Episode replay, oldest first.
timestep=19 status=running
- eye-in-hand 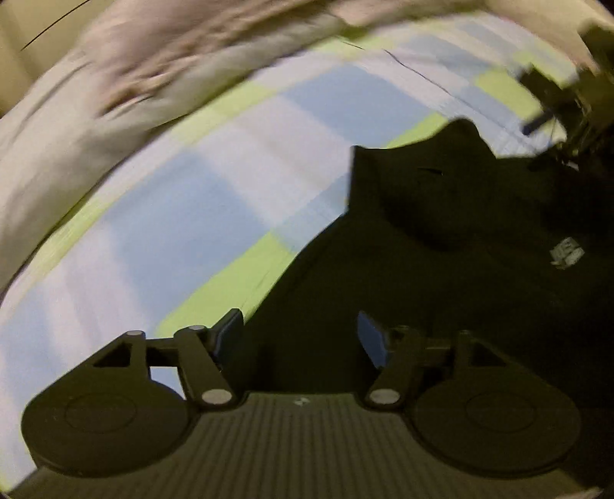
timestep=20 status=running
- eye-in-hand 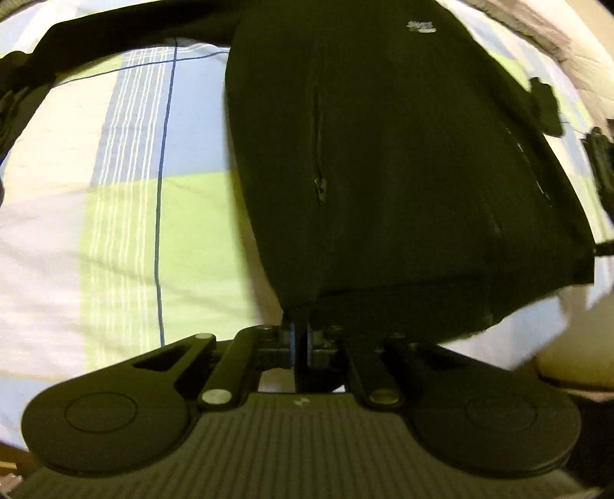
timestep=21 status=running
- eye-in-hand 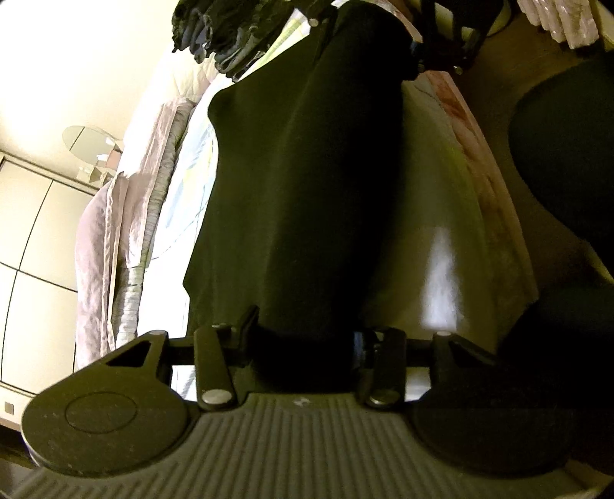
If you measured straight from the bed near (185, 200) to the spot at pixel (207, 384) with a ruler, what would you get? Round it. 67 centimetres
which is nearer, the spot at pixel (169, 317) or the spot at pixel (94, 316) the spot at pixel (169, 317)
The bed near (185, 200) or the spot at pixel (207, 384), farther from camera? the bed near (185, 200)
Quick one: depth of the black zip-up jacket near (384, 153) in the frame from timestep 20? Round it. 26 centimetres
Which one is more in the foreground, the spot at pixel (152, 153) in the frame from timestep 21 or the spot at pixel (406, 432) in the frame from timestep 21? the spot at pixel (406, 432) in the frame from timestep 21
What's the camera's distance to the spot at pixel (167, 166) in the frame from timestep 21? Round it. 92 centimetres
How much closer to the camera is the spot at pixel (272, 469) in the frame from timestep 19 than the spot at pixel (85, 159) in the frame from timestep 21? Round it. 145 centimetres
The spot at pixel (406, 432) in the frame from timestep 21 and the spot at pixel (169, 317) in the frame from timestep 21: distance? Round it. 54 centimetres
